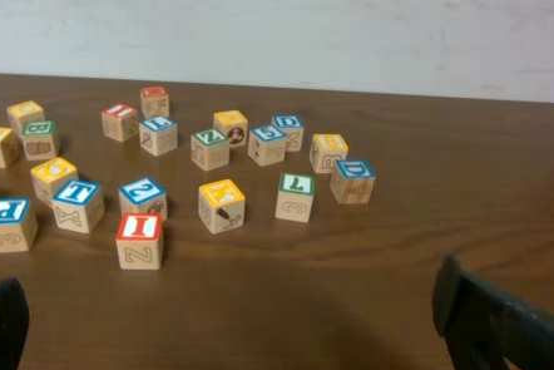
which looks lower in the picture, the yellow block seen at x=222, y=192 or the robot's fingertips the robot's fingertips
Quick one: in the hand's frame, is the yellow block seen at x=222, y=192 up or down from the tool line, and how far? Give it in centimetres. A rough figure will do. down by 9 centimeters
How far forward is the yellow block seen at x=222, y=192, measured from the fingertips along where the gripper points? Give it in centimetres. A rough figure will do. 23 centimeters
